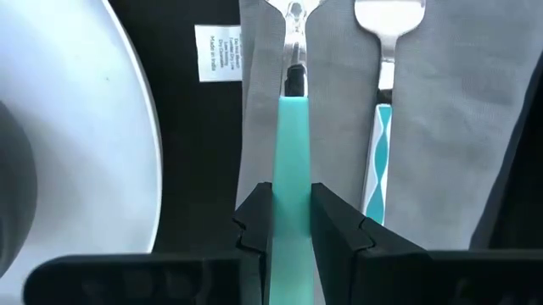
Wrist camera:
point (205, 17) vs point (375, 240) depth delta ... 6.8 cm
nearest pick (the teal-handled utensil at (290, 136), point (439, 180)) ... the teal-handled utensil at (290, 136)
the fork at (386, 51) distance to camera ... 12.5 cm
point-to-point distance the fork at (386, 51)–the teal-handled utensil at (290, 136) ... 6.7 cm
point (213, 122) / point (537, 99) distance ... 15.7 cm
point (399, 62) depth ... 12.7 cm
